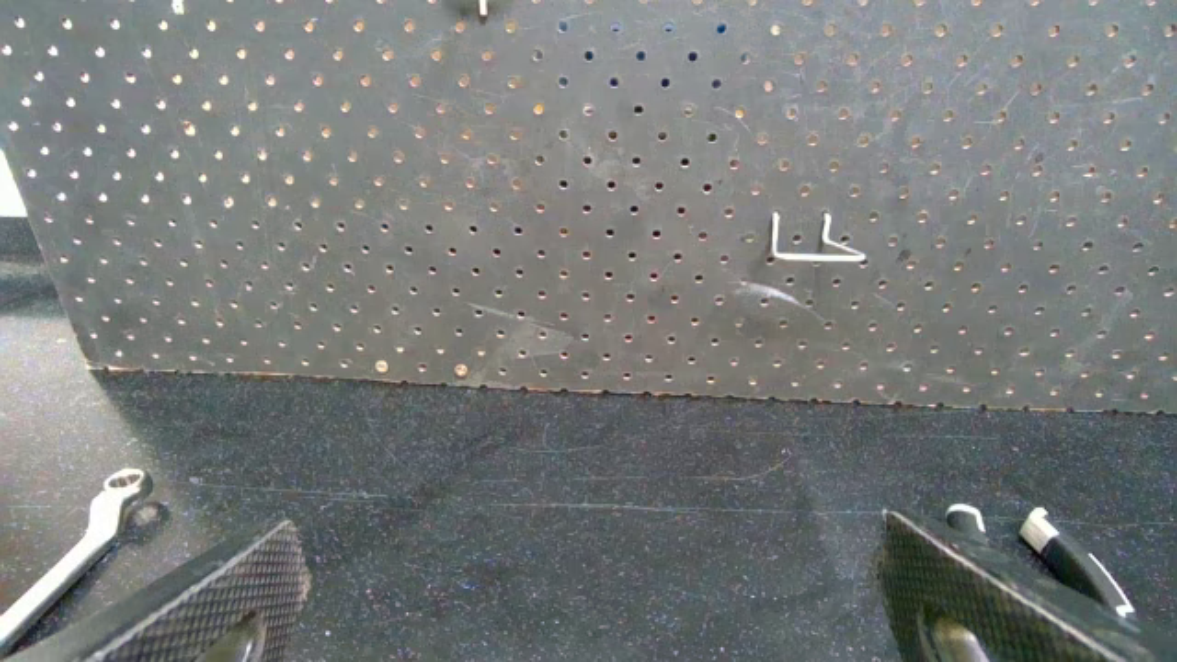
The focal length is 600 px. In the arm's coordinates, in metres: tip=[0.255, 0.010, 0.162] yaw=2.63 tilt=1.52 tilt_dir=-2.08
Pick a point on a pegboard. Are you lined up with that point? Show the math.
Pegboard: pixel (398, 192)
Spot straight below the gripper: below the picture
Offset right in the picture: about -0.117 m
Offset up in the picture: about 0.255 m
Picture right, in the arm's axes = (cos(yaw), sin(yaw)) = (cos(2.63), sin(2.63)) = (-0.872, 0.490)
Picture up, in the arm's axes = (-sin(yaw), cos(yaw)) = (-0.490, -0.872)
Move = offset right * picture right + offset up * picture up = -0.117 * (-0.872, 0.490) + 0.255 * (-0.490, -0.872) = (-0.023, -0.280) m
Goal = tip + move = (0.255, 0.010) + (-0.023, -0.280) = (0.232, -0.270) m
Distance to move = sqrt((-0.023)^2 + (-0.280)^2) = 0.281 m
Lined up (within 0.02 m)? 0.281 >= 0.02, so no
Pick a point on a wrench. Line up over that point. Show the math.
Wrench: pixel (129, 484)
Spot straight below the gripper: below the picture
Offset right in the picture: about -0.244 m
Offset up in the picture: about 0.150 m
Picture right, in the arm's axes = (cos(yaw), sin(yaw)) = (cos(2.63), sin(2.63)) = (-0.872, 0.490)
Picture up, in the arm's axes = (-sin(yaw), cos(yaw)) = (-0.490, -0.872)
Move = offset right * picture right + offset up * picture up = -0.244 * (-0.872, 0.490) + 0.150 * (-0.490, -0.872) = (0.139, -0.250) m
Goal = tip + move = (0.255, 0.010) + (0.139, -0.250) = (0.394, -0.240) m
Distance to move = sqrt(0.139^2 + (-0.250)^2) = 0.286 m
Lined up already (within 0.02 m)? 0.286 >= 0.02, so no
